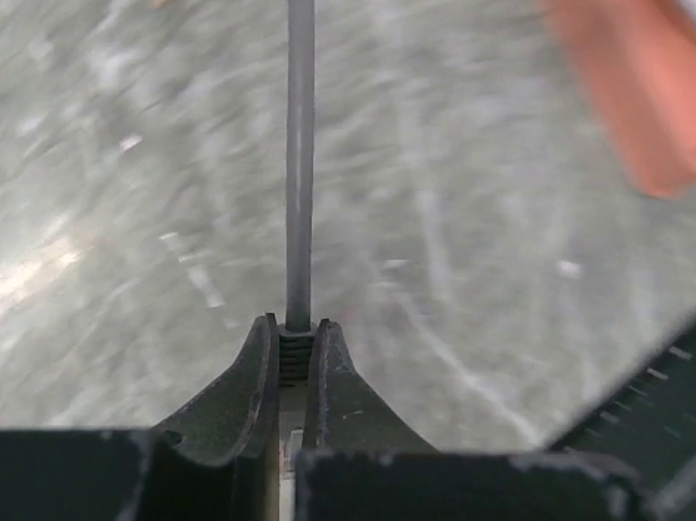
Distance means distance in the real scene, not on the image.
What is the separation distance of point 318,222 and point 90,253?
0.109 m

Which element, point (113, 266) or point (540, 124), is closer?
point (113, 266)

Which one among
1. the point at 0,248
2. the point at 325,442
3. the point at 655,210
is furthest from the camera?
the point at 655,210

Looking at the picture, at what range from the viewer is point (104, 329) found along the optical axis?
0.861 ft

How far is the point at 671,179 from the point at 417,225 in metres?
0.149

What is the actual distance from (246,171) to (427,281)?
11.0 centimetres

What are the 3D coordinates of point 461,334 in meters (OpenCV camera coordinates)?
(0.061, 0.040, 0.313)

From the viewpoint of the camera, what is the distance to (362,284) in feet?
0.978

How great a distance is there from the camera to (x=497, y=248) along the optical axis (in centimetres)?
32.0

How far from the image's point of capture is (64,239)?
0.258 metres

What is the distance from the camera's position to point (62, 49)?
0.851 feet

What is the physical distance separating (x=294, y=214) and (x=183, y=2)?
190 millimetres

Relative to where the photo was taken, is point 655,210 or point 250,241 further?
point 655,210

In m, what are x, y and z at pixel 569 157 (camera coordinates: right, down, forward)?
(0.127, -0.059, 0.334)

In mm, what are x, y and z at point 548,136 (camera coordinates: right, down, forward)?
(114, -70, 331)

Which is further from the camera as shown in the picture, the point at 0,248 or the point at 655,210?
the point at 655,210

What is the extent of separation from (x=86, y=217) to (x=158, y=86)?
0.071 m

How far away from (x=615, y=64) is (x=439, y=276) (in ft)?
0.485

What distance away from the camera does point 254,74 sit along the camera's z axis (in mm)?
284

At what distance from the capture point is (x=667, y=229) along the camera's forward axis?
1.157 ft

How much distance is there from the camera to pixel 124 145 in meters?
0.266

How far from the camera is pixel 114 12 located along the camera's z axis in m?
0.266

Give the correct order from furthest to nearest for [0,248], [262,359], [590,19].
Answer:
[590,19], [0,248], [262,359]
